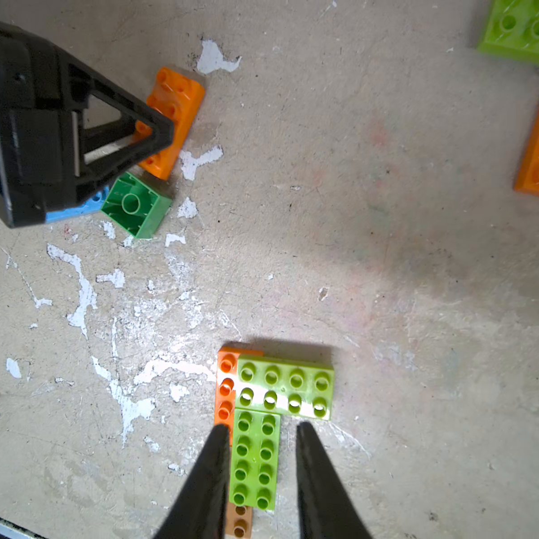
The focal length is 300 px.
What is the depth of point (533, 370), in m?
0.19
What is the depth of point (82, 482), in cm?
24.7
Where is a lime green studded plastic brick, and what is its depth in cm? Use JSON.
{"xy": [254, 446], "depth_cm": 20.4}
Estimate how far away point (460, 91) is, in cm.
18.9
